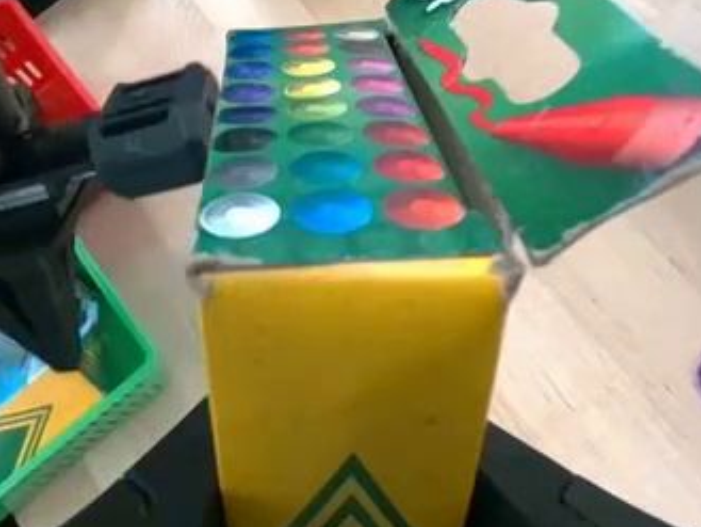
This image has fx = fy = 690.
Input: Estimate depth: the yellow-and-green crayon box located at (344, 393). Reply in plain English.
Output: From where the picture was taken, the yellow-and-green crayon box located at (344, 393) is about 0.066 metres away.
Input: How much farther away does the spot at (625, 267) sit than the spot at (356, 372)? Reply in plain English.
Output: The additional distance from the camera to the spot at (625, 267), beyond the spot at (356, 372), is 0.273 metres.
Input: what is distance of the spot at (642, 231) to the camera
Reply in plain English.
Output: The range from the camera to the spot at (642, 231) is 0.341 metres.
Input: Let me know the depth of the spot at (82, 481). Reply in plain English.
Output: The depth of the spot at (82, 481) is 0.337 metres.
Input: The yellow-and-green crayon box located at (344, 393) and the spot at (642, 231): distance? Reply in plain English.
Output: Straight-line distance, the yellow-and-green crayon box located at (344, 393) to the spot at (642, 231): 0.308 metres.
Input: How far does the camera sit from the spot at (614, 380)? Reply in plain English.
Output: The camera sees the spot at (614, 380) at a depth of 0.323 metres.
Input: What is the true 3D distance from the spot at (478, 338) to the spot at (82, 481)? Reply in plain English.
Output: Taking depth into account, the spot at (478, 338) and the spot at (82, 481) are 0.329 metres apart.
